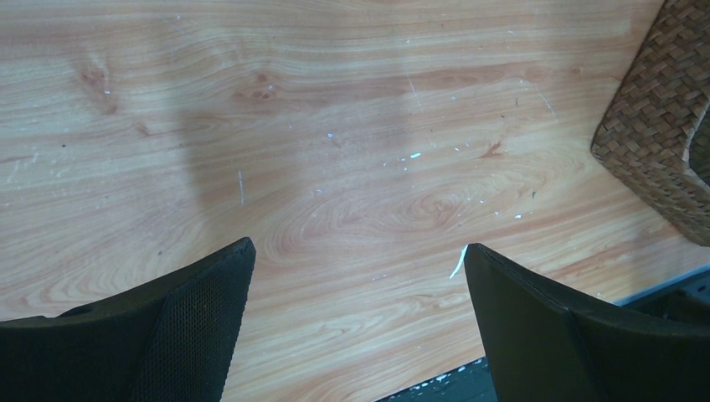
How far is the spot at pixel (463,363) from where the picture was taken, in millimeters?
The depth at the spot at pixel (463,363) is 352 mm.
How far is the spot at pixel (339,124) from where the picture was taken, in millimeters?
The depth at the spot at pixel (339,124) is 258 mm.
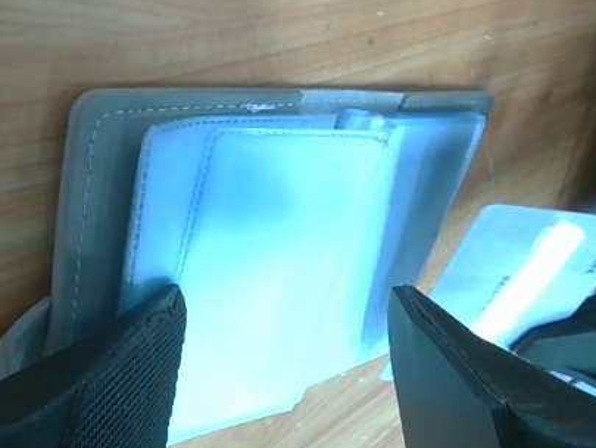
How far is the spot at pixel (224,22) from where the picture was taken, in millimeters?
The depth at the spot at pixel (224,22) is 125 mm.
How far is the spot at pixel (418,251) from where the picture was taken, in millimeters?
The depth at the spot at pixel (418,251) is 228 mm.
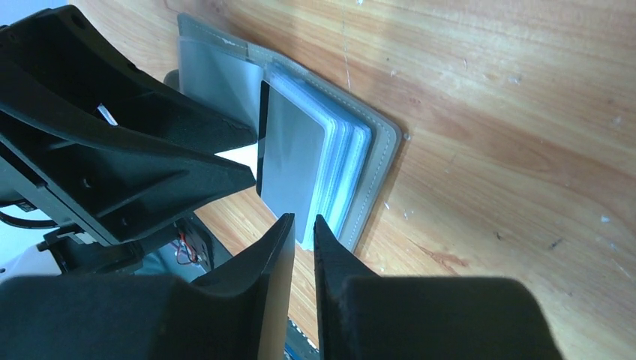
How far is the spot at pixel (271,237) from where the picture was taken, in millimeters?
The depth at the spot at pixel (271,237) is 110 mm.
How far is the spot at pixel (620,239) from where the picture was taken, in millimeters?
The depth at the spot at pixel (620,239) is 96 mm.
